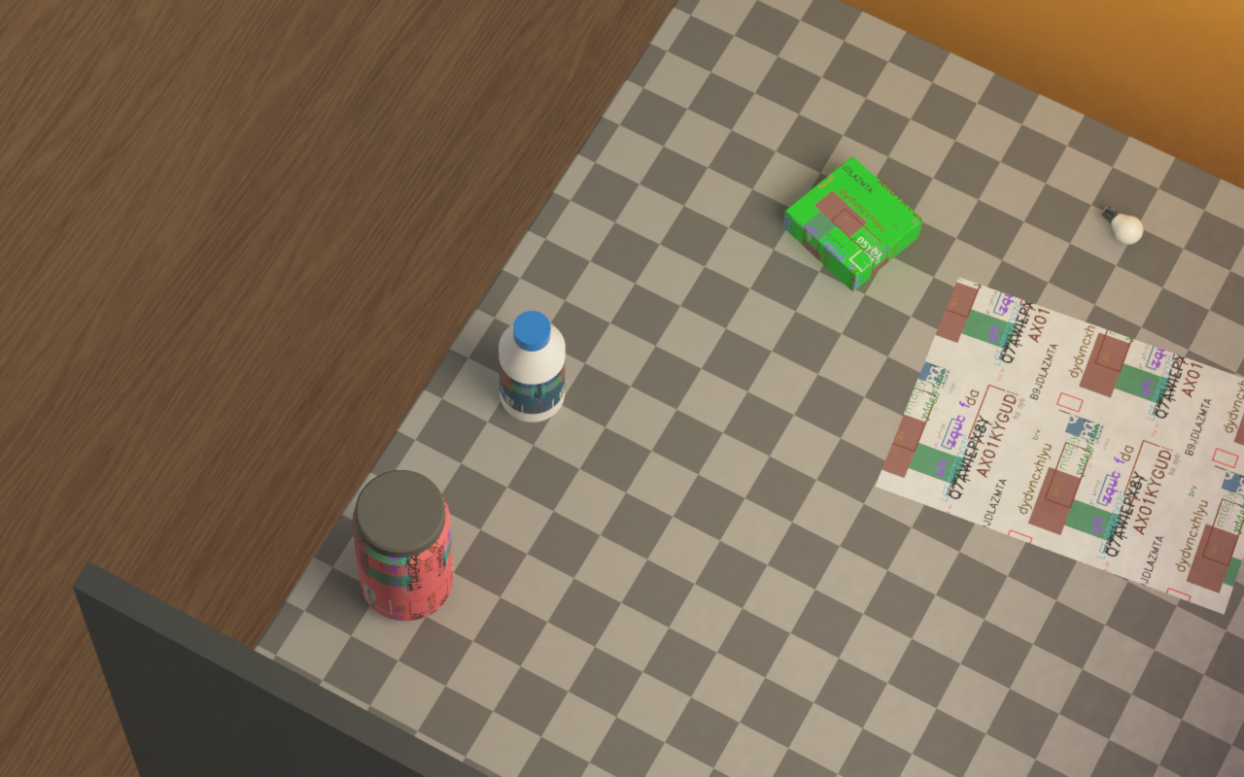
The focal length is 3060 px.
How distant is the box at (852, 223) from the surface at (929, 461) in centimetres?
22 cm
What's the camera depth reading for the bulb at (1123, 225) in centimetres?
259 cm
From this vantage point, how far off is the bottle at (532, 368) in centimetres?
244 cm
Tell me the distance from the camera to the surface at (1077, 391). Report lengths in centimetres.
254 cm
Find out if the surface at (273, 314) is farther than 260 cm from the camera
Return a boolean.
True
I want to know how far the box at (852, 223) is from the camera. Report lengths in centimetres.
257 cm
